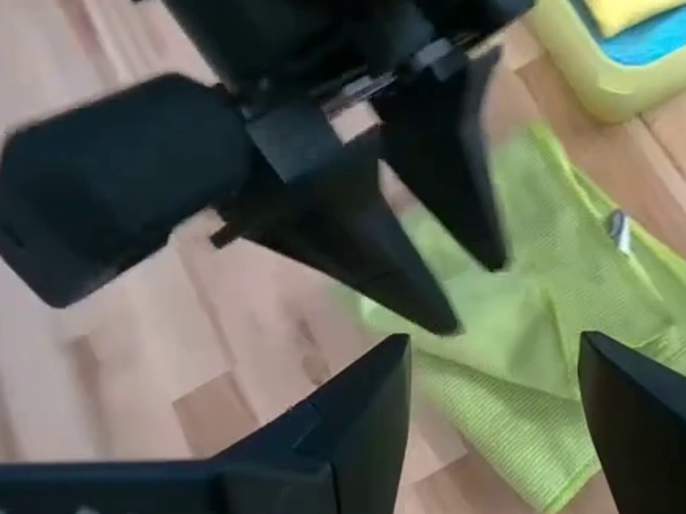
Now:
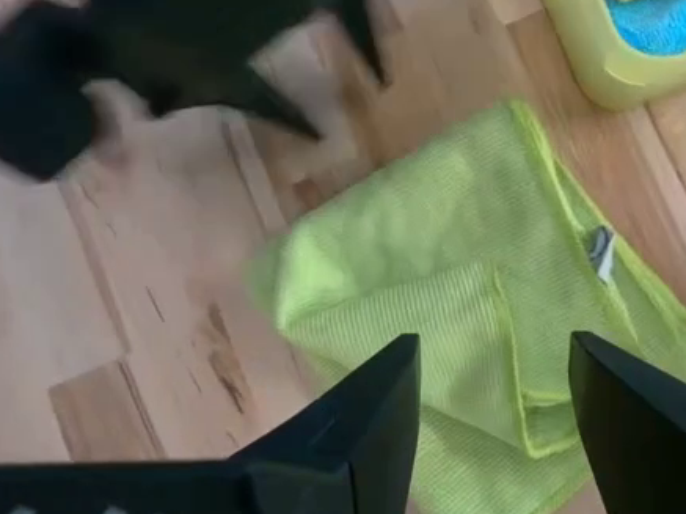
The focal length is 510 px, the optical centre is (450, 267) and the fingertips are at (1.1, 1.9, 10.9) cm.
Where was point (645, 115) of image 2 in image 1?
[640, 123]
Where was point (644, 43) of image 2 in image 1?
[628, 61]
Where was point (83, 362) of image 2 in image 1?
[199, 378]
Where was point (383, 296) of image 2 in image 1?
[445, 286]
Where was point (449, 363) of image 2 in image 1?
[504, 335]
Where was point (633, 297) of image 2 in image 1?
[652, 267]
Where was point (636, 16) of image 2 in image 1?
[619, 46]
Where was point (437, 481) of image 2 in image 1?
[507, 438]
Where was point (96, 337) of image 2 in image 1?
[208, 357]
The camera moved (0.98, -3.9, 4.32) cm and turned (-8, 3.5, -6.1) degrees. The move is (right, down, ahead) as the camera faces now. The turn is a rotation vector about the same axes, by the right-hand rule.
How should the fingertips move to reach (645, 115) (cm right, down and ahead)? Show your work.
In image 1: (640, 123)
Lens distortion: small
Without the rotation = (640, 123) rotated by (8, -3.5, 6.1) degrees = (632, 67)
Parallax in y = 67 - 115 = -48 px
Pixels from centre = 67 - 267 = -200 px
Depth = (focal length × move down - pixels from centre × move ahead) / parallax = (510 × (-3.9) - (-200) × 4.32) / (-48) = (-1989 - (-864)) / (-48) = -1125 / (-48) = 23.4 cm
Right of the camera = (x - centre x) × depth / focal length = (645 - 450) × 23.4 / 510 = 8.9 cm
Down from the camera = (y - centre y) × depth / focal length = (115 - 267) × 23.4 / 510 = -7.0 cm
Offset = (right, down, depth) - fingertips = (8.9, -7.0, 23.4) - (1.1, 1.9, 10.9) = (7.8, -8.9, 12.5) cm
Between the fingers? no
